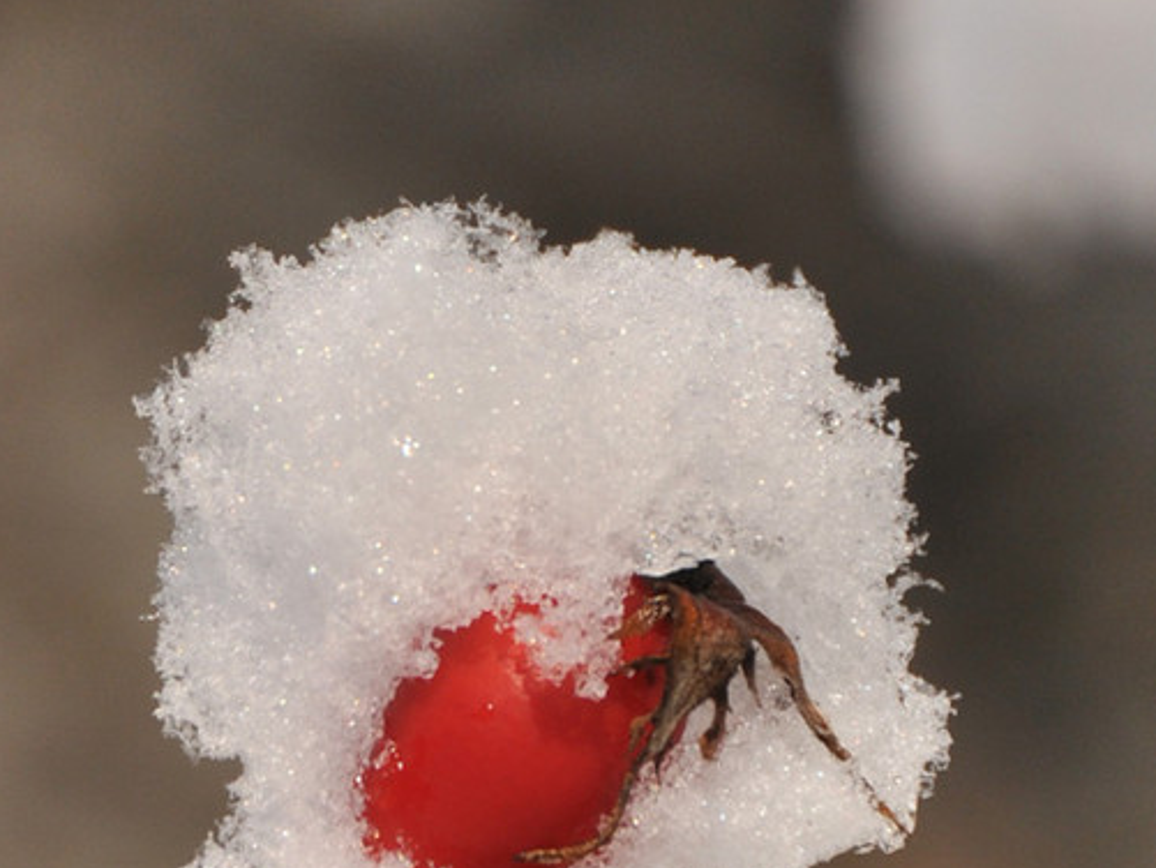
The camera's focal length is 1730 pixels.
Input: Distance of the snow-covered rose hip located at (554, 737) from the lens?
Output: 0.070 meters, roughly.
